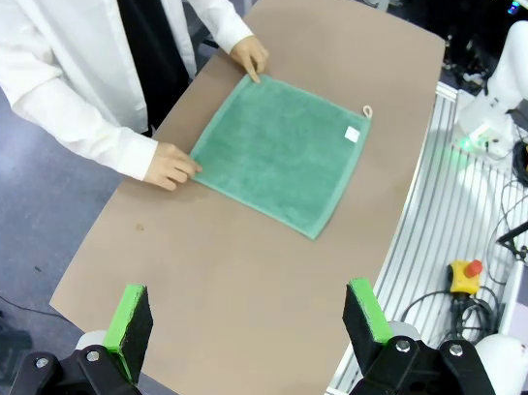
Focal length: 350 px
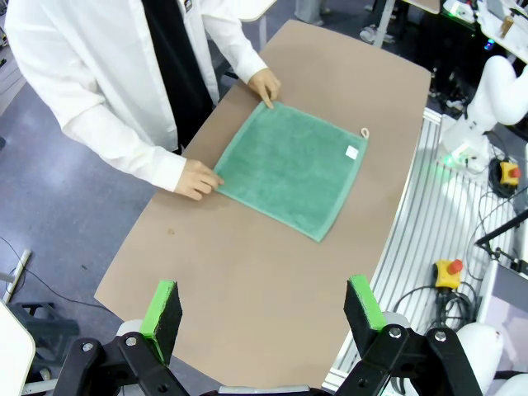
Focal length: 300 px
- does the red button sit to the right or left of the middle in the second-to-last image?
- Right.
